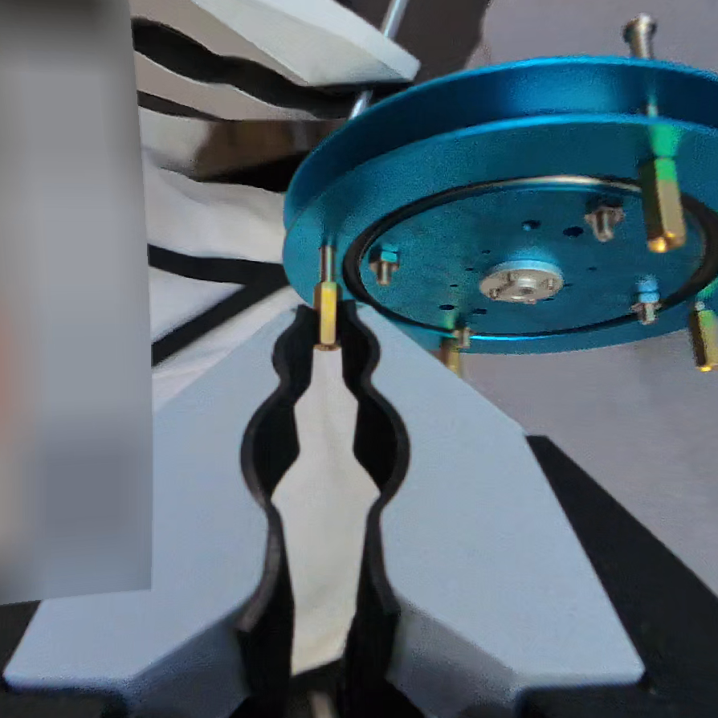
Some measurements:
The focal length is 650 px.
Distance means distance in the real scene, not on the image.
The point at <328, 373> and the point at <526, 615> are 13.5 inches apart.
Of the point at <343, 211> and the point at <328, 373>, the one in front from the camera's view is the point at <343, 211>.
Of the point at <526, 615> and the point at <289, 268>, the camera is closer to the point at <526, 615>.
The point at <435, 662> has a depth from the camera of 2.7 inches.
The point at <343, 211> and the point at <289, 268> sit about 1.3 inches from each other.
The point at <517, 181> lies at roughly 5.0 inches from the camera.
